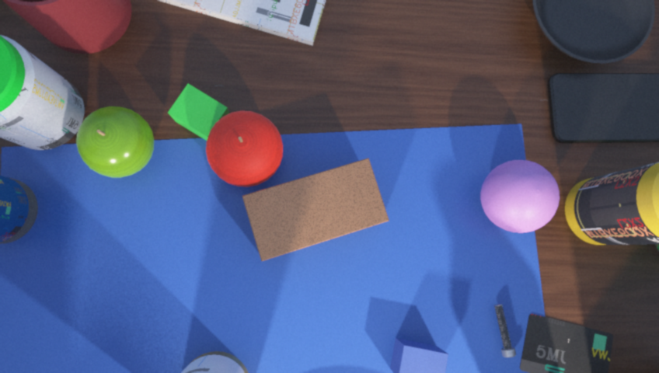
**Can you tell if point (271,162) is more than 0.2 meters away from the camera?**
yes

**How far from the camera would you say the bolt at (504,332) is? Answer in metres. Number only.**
0.434

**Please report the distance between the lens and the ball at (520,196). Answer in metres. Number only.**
0.396

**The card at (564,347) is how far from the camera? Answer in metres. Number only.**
0.444

